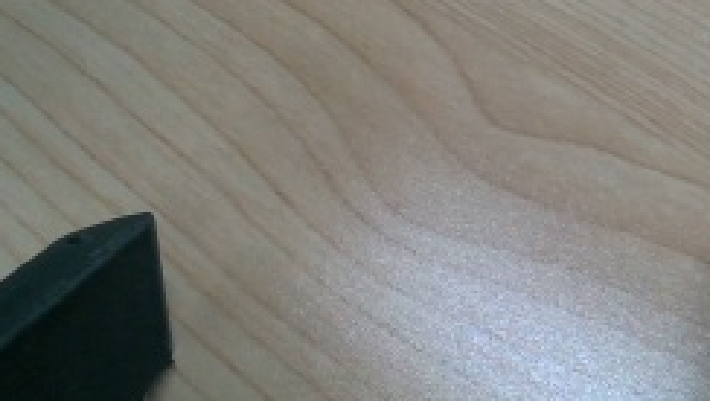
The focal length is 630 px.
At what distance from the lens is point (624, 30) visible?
0.399 ft

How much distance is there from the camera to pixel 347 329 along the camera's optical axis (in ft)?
0.34

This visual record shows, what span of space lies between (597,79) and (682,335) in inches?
1.97

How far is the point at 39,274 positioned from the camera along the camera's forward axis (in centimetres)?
7.1

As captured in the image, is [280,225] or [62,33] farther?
[62,33]

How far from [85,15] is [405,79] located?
0.221ft

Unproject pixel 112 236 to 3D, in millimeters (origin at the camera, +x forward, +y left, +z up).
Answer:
(79, 29, -4)

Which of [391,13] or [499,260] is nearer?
[499,260]

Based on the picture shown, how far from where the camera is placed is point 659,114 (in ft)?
0.37

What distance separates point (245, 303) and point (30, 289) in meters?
0.04

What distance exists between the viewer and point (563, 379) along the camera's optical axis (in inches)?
3.81

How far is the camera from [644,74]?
0.12 m

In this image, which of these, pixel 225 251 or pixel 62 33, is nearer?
pixel 225 251

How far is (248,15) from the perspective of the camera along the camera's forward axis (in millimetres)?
131

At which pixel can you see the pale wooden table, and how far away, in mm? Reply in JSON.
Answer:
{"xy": [501, 100], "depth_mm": 118}

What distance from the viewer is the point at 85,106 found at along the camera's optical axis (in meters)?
0.12

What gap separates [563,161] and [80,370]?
0.08 metres

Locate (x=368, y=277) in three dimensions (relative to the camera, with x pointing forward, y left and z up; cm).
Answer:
(10.6, -0.2, -1.3)
